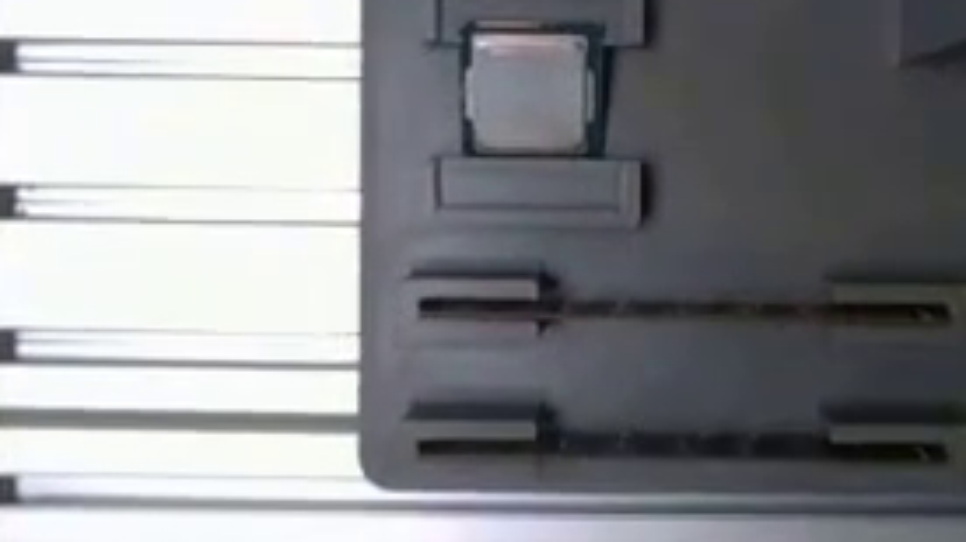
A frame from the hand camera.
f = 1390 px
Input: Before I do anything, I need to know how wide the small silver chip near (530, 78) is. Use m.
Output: 0.034 meters
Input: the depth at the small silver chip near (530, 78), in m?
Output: 0.356 meters
